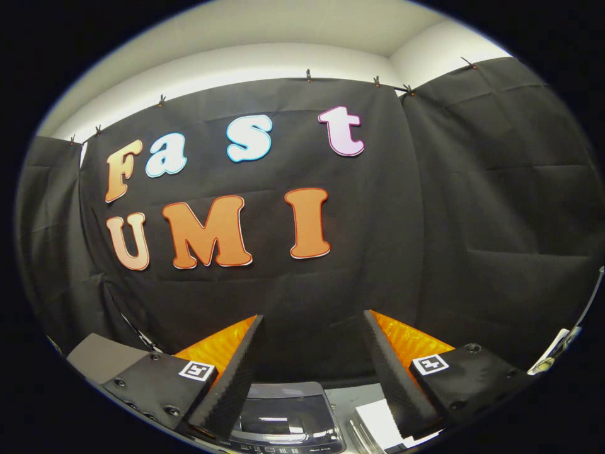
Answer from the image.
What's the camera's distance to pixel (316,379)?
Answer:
36 inches from the camera.
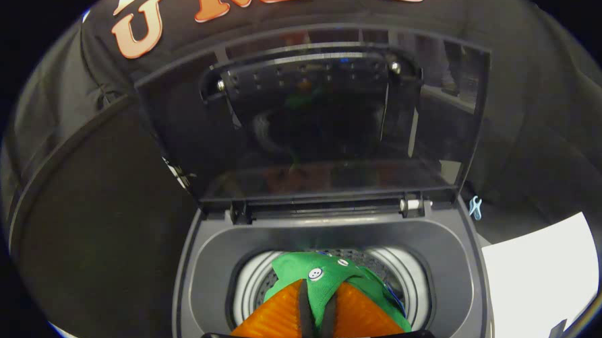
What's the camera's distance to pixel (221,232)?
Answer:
11 inches from the camera.
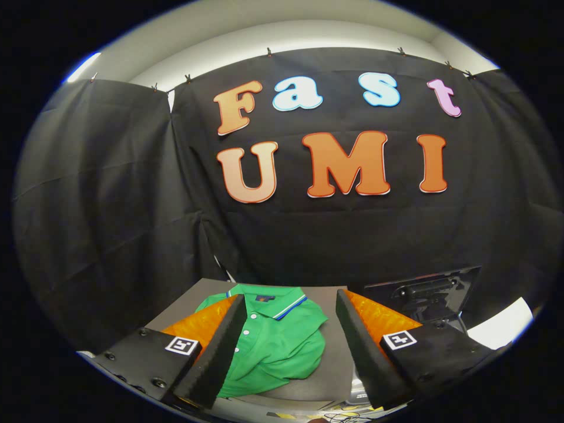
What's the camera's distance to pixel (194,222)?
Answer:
35 inches from the camera.
